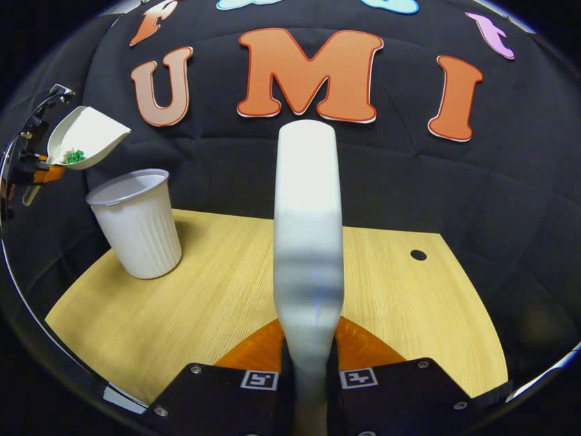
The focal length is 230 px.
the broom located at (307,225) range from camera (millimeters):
105
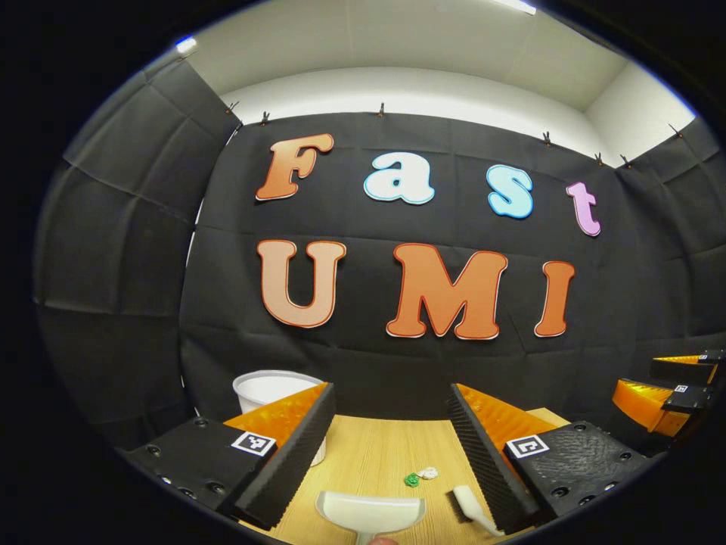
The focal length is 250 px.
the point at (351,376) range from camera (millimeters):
321
